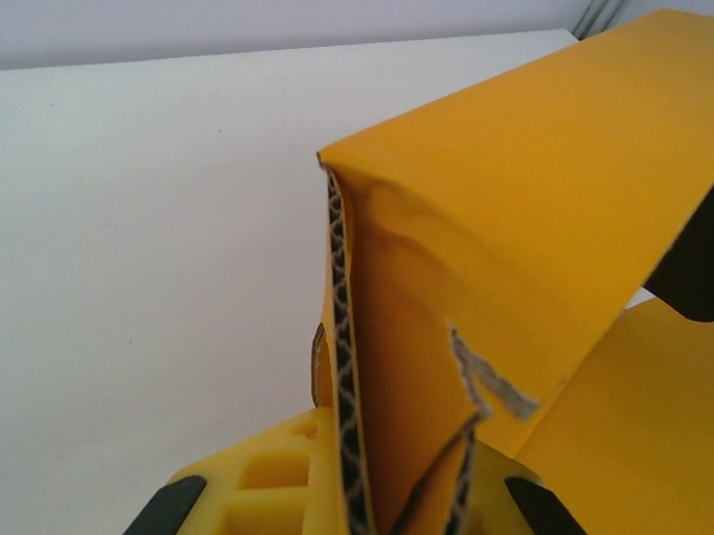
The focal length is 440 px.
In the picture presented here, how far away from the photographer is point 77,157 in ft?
1.067

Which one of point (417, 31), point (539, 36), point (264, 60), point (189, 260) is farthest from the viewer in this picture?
point (539, 36)

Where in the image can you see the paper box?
(536,201)

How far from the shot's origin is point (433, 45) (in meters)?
0.520

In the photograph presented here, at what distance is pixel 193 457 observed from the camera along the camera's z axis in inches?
9.13

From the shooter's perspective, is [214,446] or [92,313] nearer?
[214,446]

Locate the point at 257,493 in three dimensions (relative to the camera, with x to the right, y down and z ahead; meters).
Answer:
(-0.014, 0.033, 0.064)

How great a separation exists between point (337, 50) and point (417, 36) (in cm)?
11.2

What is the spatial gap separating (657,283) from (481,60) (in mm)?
452

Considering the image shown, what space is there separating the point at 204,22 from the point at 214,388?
32.6 cm

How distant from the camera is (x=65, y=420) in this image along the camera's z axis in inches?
9.02

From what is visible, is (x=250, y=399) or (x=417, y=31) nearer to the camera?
(x=250, y=399)

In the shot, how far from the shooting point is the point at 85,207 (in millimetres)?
303

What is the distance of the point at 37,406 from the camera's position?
0.230 m

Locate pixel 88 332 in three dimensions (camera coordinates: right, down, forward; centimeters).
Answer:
(-15.7, 3.9, 25.7)

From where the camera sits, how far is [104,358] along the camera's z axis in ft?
0.821

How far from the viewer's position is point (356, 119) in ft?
1.359

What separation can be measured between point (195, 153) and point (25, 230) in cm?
13.0
